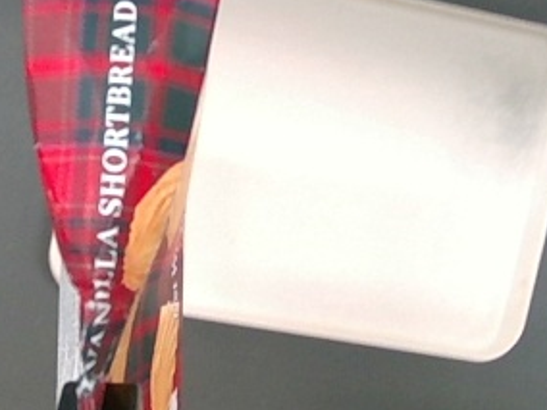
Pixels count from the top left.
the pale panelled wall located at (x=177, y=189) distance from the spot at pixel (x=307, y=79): Pale panelled wall not found
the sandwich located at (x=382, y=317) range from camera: Sandwich not visible
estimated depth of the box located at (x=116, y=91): 14.0 centimeters
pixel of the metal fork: No metal fork in this image
